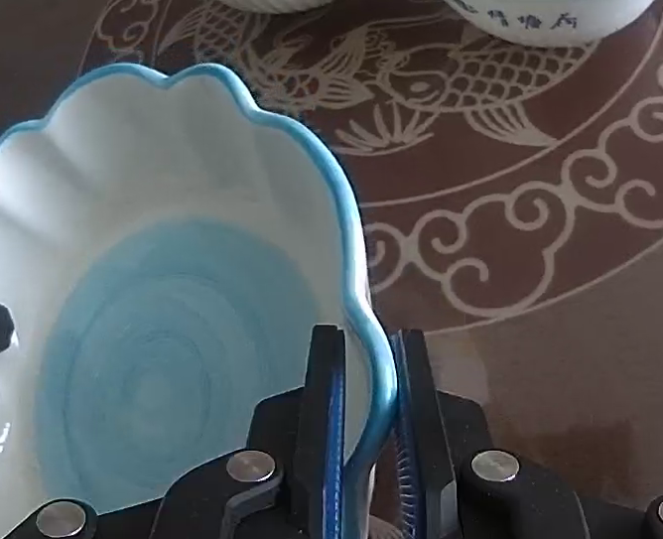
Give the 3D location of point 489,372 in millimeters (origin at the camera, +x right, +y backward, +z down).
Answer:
(51, -193, 34)

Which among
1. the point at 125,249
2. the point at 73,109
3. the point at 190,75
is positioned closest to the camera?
the point at 190,75

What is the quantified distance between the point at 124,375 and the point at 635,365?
0.524 ft

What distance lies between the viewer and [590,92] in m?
0.209

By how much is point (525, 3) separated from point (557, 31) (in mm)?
22

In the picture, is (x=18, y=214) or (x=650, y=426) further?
(x=18, y=214)

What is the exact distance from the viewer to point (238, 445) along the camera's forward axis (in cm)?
16.2

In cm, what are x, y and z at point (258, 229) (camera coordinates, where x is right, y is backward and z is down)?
(-2.0, -17.2, -1.1)

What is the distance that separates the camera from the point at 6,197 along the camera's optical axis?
0.608ft

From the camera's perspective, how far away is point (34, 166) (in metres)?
0.184

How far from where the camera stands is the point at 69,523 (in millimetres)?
70

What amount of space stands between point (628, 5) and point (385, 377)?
0.152 metres

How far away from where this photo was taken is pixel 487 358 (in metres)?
0.195

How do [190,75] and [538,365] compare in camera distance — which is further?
[538,365]

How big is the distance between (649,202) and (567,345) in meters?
0.057

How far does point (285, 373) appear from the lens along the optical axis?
16.1 cm

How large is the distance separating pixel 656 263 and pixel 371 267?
100mm

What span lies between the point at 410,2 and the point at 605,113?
104 mm

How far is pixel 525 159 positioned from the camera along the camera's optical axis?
0.211 metres

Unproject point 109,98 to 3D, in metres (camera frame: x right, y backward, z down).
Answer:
(-0.067, -0.169, -0.049)

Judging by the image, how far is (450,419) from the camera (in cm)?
9.1

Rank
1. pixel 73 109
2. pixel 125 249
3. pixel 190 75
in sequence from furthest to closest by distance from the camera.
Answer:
pixel 125 249, pixel 73 109, pixel 190 75
